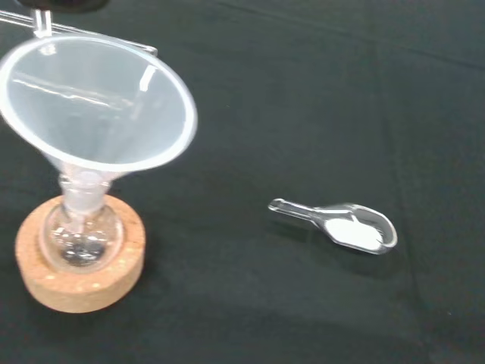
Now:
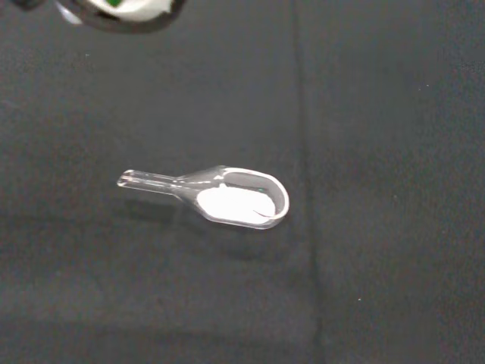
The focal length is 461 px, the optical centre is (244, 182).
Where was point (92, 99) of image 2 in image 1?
[237, 142]
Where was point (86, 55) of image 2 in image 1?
[228, 107]
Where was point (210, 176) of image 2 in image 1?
[338, 210]
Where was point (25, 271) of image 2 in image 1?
[209, 266]
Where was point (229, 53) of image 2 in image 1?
[333, 113]
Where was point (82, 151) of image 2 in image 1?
[235, 181]
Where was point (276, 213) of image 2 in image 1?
[385, 242]
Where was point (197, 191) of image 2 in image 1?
[326, 220]
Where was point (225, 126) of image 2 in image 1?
[337, 171]
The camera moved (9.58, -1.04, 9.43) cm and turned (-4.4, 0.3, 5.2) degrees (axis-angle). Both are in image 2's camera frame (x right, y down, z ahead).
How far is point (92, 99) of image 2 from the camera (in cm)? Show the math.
Same point in image 1: (237, 142)
Lens distortion: small
With the camera's turn undone = (237, 142) rotated by (4.4, -0.3, -5.2) degrees = (229, 107)
Parallax in x = 229 - 92 = 137 px
Pixels from centre = 229 - 244 = -15 px
Depth = (focal length × move right - pixels from centre × move ahead) / parallax = (461 × 9.58 - (-15) × 9.43) / 137 = (4416.38 - (-141.45)) / 137 = 4557.83 / 137 = 33.3 cm
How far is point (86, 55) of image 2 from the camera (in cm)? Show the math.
Same point in image 1: (228, 107)
Lens distortion: small
With the camera's turn undone = (228, 107) rotated by (4.4, -0.3, -5.2) degrees = (217, 72)
Parallax in x = 217 - 86 = 131 px
Pixels from centre = 217 - 244 = -27 px
Depth = (focal length × move right - pixels from centre × move ahead) / parallax = (461 × 9.58 - (-27) × 9.43) / 131 = (4416.38 - (-254.61)) / 131 = 4670.99 / 131 = 35.7 cm
